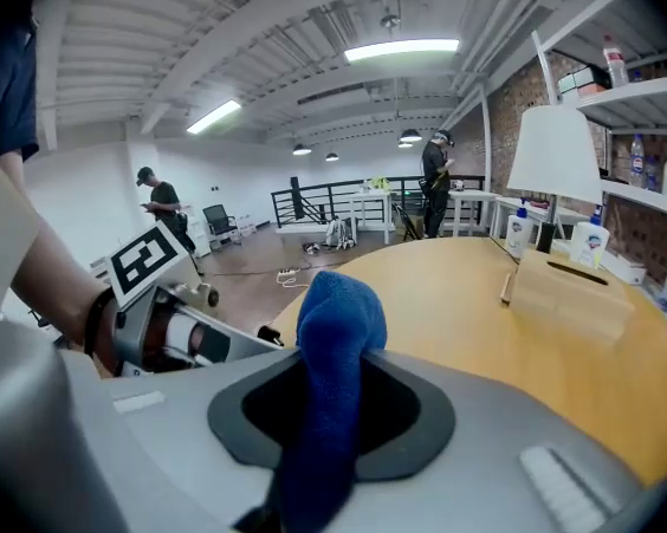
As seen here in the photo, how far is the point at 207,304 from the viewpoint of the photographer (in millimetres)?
157

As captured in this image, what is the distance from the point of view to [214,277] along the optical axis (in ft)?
7.52

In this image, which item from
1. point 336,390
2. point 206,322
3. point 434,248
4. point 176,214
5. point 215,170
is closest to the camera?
point 336,390

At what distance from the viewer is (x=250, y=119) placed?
9.485 feet

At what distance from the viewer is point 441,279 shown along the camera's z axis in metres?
0.36

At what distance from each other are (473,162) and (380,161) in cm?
224.3

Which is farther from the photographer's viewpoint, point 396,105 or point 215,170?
point 215,170

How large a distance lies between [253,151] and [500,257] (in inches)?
206.06

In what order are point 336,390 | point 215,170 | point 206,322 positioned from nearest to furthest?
point 336,390 < point 206,322 < point 215,170

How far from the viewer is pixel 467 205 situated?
7.572ft

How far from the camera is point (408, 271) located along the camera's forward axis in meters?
0.41

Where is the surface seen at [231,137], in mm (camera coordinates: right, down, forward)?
(-2458, -3040, 3331)

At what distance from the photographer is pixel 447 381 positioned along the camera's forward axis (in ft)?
0.19

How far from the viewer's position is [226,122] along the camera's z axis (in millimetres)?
2796

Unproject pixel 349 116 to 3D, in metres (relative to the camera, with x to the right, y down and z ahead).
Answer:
(0.343, -3.308, 3.200)

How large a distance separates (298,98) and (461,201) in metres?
3.08

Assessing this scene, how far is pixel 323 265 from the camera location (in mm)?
2124

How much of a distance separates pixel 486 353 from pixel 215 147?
4943 mm

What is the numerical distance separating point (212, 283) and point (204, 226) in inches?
73.24

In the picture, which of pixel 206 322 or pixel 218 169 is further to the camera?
pixel 218 169

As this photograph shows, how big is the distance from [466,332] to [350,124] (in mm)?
5172

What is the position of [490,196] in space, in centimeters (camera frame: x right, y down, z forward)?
(171.2, -74.5, 148.7)

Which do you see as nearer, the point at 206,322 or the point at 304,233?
the point at 206,322
